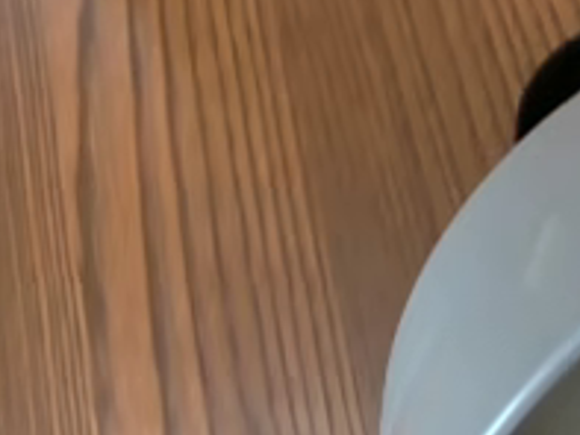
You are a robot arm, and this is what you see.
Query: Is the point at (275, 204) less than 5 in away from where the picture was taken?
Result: No.
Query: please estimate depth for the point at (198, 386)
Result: Approx. 30.5 cm.
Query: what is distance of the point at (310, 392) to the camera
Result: Approx. 28.5 cm.
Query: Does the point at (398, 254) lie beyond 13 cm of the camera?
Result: Yes.
